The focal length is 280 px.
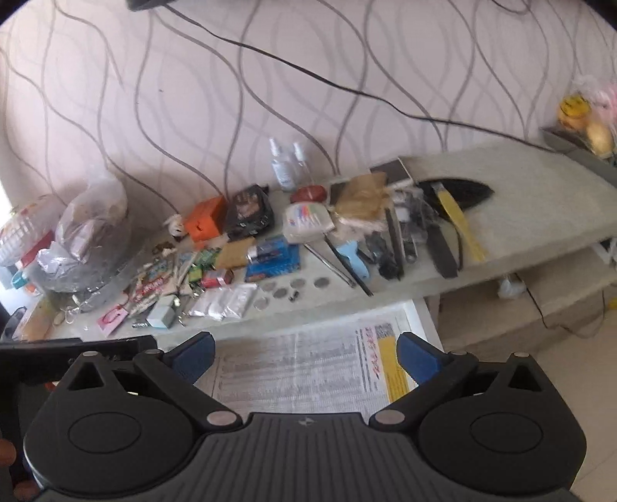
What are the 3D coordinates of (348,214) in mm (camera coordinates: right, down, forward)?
(65, -80, 438)

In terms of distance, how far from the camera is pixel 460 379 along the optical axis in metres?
0.07

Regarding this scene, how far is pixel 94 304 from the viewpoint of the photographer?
1.597 ft

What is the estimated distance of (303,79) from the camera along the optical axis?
0.48 metres

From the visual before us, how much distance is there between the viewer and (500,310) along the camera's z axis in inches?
15.52

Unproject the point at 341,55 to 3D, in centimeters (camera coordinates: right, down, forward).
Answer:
(7.0, -40.7, 44.7)

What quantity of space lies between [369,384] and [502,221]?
29.8 centimetres

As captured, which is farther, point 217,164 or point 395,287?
point 217,164

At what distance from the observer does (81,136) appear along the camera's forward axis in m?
0.52

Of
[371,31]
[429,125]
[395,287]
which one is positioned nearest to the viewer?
[395,287]

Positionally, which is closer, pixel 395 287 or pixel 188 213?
pixel 395 287

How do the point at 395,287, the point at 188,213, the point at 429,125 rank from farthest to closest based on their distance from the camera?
the point at 188,213, the point at 429,125, the point at 395,287

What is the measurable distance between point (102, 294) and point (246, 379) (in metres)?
0.37

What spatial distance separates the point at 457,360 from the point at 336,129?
56.0 cm

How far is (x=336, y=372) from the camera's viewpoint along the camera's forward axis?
38.4cm

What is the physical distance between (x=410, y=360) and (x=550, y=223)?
384mm

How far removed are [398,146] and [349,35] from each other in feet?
0.85

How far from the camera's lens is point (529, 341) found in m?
0.40

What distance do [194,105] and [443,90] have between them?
0.53 meters

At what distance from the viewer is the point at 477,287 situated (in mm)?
437

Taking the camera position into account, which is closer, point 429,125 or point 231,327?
point 231,327

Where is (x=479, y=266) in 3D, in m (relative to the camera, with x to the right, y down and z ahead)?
(0.206, 0.000, 0.299)

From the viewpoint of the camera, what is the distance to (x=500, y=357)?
16.70 inches
